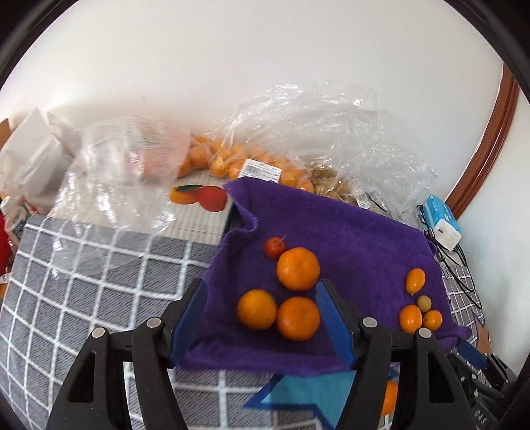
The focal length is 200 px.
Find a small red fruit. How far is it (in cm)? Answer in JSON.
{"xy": [274, 247], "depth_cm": 21.4}
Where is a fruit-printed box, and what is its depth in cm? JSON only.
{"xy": [198, 205], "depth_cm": 25.7}
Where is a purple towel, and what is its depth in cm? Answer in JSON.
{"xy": [348, 228], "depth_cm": 28.0}
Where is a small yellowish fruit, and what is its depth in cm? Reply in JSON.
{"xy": [424, 303], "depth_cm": 20.2}
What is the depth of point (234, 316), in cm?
15.9
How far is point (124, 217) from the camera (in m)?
0.189
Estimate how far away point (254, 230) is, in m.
0.206
